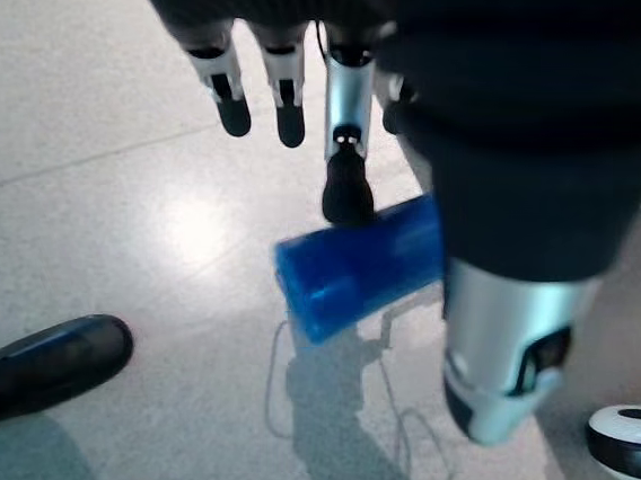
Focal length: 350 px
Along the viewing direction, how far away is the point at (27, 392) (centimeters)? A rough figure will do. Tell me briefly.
Somewhere near 30 centimeters.

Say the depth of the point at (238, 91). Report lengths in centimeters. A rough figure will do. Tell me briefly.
Depth: 15 centimeters.

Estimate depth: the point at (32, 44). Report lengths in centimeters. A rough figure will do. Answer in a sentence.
That's 42 centimeters.

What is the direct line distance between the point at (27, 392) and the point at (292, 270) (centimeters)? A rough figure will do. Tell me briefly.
33 centimeters

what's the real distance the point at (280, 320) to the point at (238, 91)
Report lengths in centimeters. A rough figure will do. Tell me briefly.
About 29 centimeters, straight-line.

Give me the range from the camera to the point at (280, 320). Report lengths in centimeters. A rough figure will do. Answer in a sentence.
The camera is 40 centimeters from the point at (280, 320).

